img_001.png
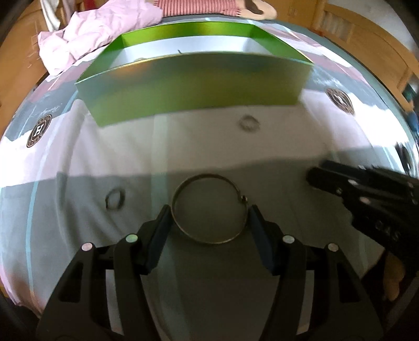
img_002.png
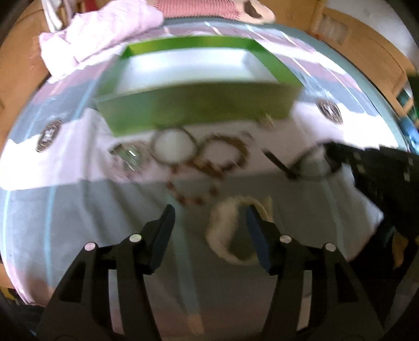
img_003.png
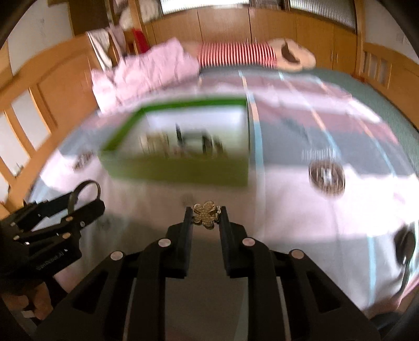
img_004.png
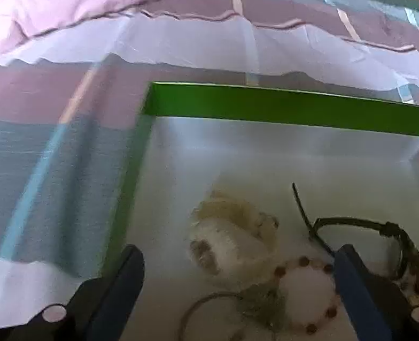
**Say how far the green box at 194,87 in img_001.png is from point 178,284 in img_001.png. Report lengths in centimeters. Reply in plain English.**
Between the green box at 194,87 in img_001.png and point 178,284 in img_001.png, the distance is 18.0 centimetres.

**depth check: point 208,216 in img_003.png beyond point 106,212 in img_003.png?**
No

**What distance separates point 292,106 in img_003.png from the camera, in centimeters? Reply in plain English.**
The distance from the camera to point 292,106 in img_003.png is 41.2 centimetres.

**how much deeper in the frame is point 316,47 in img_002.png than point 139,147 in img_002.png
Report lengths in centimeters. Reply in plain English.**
The depth gap between point 139,147 in img_002.png and the farther point 316,47 in img_002.png is 44.7 centimetres.

